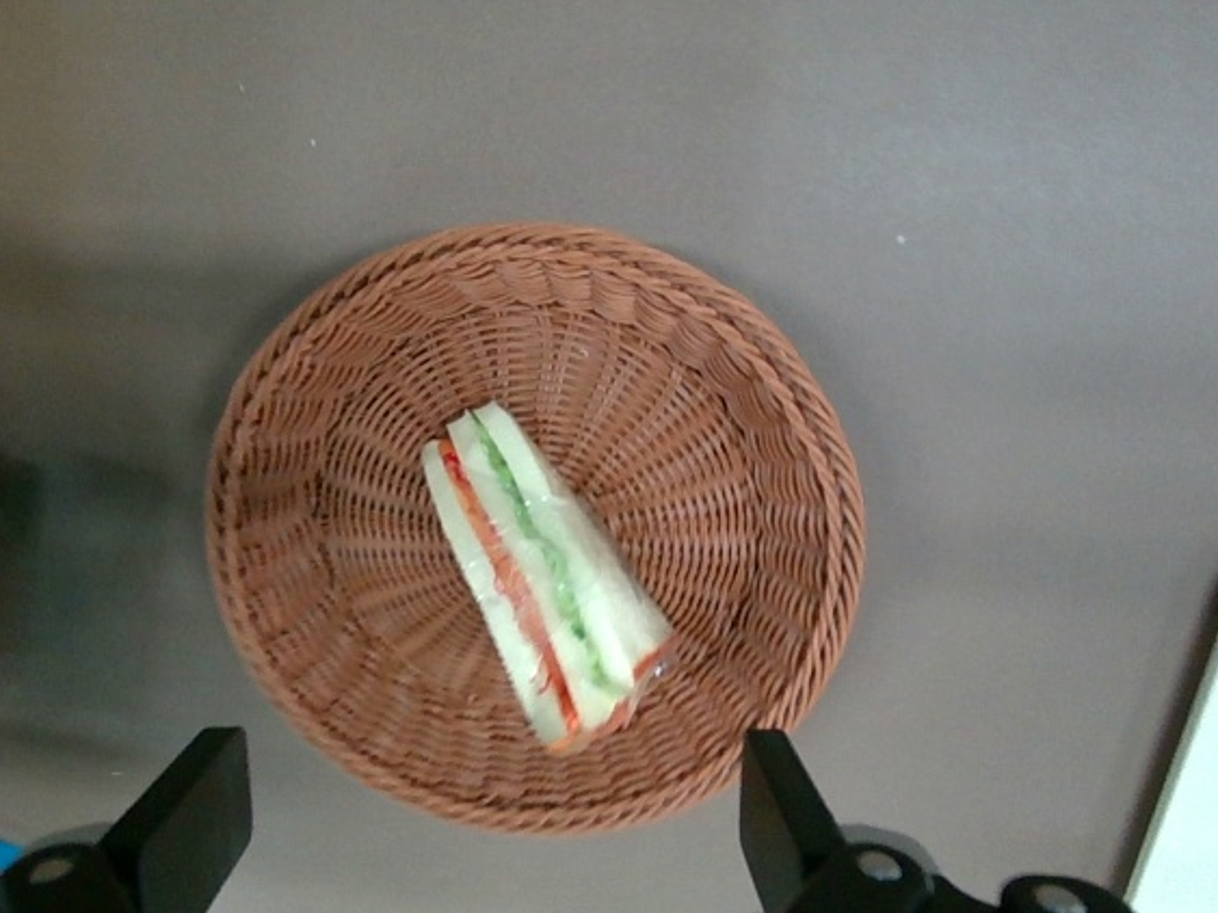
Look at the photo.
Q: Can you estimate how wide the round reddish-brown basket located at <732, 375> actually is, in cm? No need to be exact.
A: ~29cm
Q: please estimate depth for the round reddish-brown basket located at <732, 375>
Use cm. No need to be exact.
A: ~36cm
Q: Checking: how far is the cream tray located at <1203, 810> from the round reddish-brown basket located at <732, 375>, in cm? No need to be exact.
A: ~36cm
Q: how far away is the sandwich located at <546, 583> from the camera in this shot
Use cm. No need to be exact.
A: ~33cm
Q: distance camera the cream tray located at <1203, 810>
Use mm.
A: ~443mm
